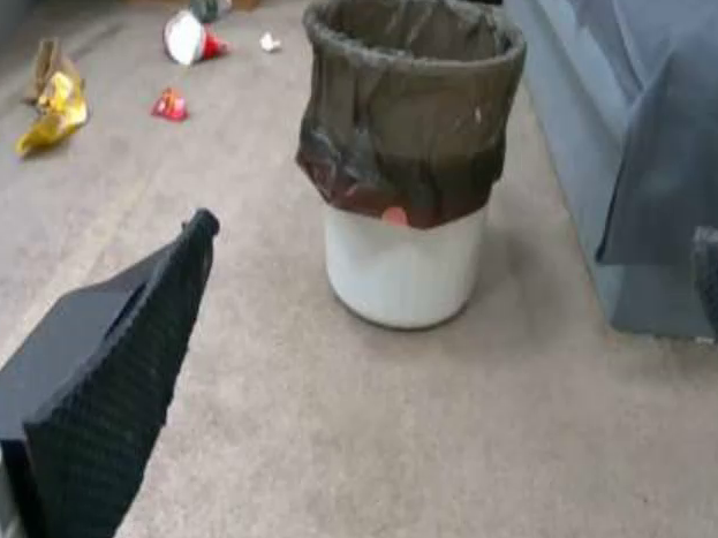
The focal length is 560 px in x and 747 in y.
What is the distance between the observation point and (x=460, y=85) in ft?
1.743

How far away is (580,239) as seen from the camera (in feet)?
2.662

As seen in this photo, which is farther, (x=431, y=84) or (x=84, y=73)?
(x=84, y=73)

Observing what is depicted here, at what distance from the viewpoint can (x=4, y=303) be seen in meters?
0.695

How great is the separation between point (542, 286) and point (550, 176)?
0.294 meters

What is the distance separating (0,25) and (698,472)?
1.515 metres

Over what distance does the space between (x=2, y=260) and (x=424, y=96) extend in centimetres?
57.5

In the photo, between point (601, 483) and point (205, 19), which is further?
point (205, 19)

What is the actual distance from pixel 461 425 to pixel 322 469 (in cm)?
14.0

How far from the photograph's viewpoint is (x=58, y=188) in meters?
0.899

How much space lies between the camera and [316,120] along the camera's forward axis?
0.607m

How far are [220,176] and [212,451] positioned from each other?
0.489m

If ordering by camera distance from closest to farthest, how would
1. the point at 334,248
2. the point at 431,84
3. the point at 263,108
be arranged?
the point at 431,84
the point at 334,248
the point at 263,108

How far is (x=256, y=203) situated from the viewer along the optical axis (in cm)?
88.2

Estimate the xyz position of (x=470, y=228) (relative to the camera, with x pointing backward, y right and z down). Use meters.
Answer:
(-0.627, 0.129, -0.035)

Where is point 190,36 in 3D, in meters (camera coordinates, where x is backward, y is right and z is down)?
(-1.307, -0.378, -0.399)

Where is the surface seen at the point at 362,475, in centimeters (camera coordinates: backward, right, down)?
(-50.5, 0.5, 13.8)

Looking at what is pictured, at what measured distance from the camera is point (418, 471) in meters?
0.507

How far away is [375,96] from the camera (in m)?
0.544

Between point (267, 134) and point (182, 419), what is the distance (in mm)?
594

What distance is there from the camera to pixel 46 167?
3.100 feet

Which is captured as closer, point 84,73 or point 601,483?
point 601,483

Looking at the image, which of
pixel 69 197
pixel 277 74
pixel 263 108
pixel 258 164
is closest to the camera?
pixel 69 197
